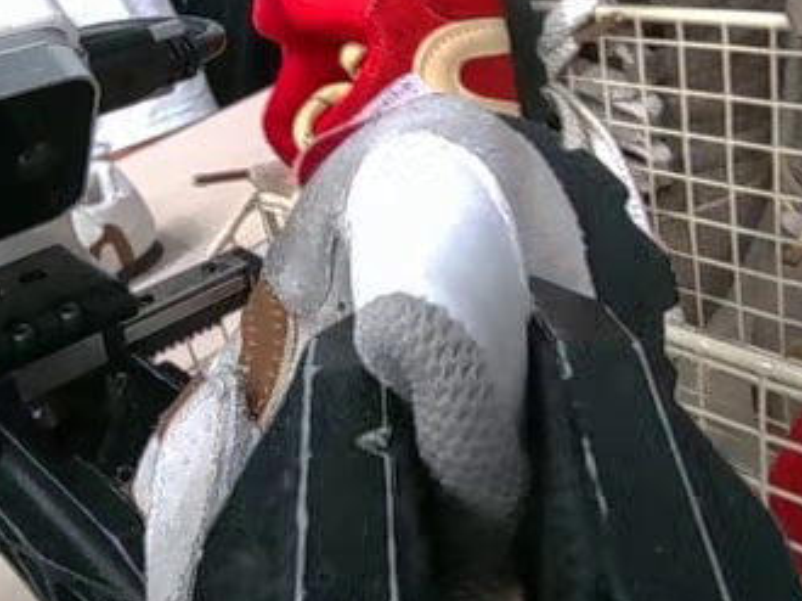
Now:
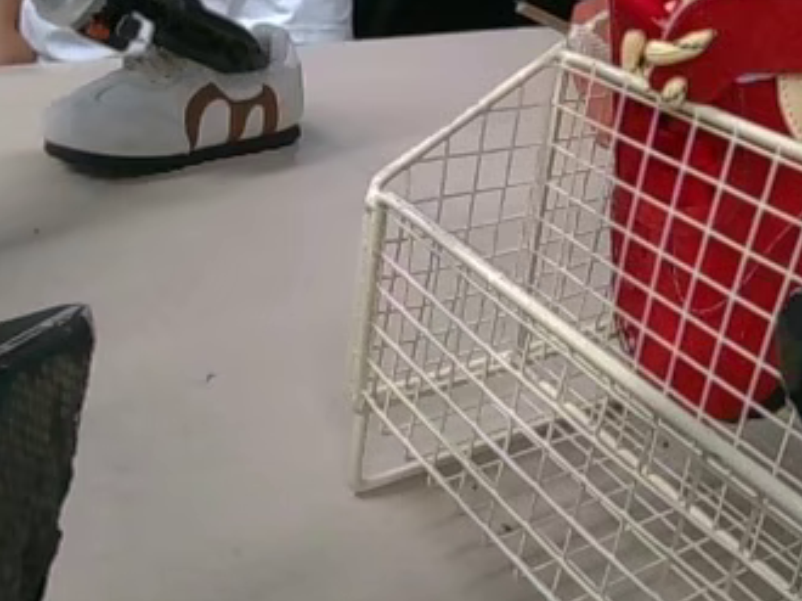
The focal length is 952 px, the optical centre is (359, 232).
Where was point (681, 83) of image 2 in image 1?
hidden
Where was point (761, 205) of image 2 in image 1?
hidden
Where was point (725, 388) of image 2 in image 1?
hidden
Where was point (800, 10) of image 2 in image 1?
hidden
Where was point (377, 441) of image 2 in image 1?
hidden
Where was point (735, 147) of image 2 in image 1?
hidden
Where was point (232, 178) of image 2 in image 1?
hidden
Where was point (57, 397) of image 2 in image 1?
on the gripper
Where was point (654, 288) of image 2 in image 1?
hidden
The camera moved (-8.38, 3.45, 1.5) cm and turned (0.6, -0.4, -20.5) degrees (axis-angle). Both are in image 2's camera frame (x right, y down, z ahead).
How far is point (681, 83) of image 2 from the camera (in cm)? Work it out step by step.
Same point in image 1: hidden, so can't triangulate
Depth: about 23.4 cm
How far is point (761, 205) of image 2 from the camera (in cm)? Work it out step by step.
Same point in image 1: hidden, so can't triangulate
Depth: about 22.9 cm
